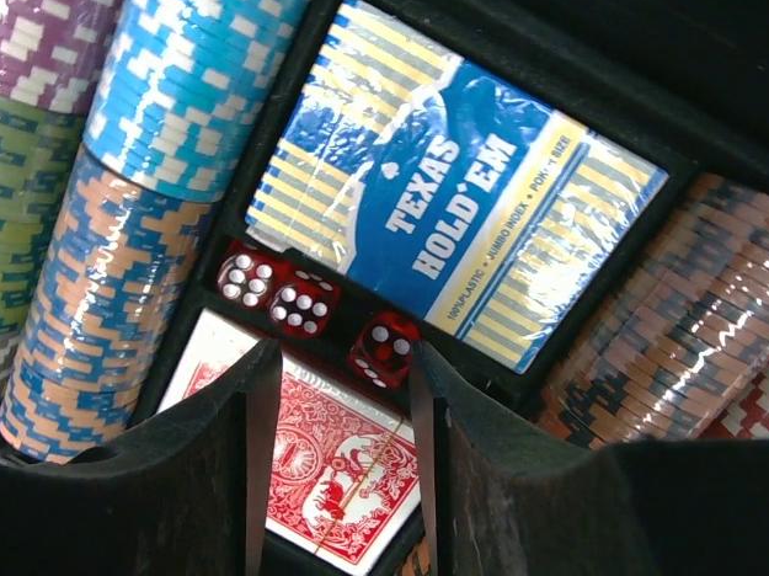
The red die located at (379, 355) sits 0.01 m from the gripper's fingertips.
